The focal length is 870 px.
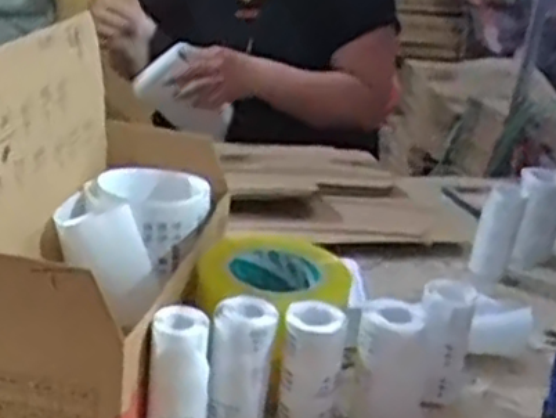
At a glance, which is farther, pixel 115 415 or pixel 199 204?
pixel 199 204

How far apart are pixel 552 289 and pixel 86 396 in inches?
24.64

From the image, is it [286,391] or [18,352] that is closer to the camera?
[18,352]

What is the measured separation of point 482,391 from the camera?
30.23 inches

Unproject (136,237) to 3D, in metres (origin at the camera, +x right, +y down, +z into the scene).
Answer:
(-0.125, 0.025, 0.764)

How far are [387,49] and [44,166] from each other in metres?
0.90

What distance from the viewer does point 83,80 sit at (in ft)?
2.58

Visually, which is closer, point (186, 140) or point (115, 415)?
point (115, 415)

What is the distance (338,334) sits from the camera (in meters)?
0.64

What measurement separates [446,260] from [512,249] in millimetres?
78

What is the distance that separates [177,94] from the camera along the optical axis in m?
1.44

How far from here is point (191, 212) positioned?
0.79 metres

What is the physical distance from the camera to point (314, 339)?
0.63 m

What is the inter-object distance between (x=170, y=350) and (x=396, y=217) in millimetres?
645

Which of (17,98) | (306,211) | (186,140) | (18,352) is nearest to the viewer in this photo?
(18,352)

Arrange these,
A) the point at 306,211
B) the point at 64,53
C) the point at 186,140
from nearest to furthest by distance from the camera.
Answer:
the point at 64,53
the point at 186,140
the point at 306,211

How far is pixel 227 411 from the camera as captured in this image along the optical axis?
0.65m

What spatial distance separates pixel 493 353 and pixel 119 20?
3.034 feet

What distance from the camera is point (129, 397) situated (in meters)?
0.59

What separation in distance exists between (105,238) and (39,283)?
180 millimetres

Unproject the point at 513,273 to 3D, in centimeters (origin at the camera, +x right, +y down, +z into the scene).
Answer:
(27.3, 7.5, 101.7)

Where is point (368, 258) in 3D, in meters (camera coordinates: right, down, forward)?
(0.107, 0.058, 1.031)

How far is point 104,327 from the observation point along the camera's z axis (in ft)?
1.85
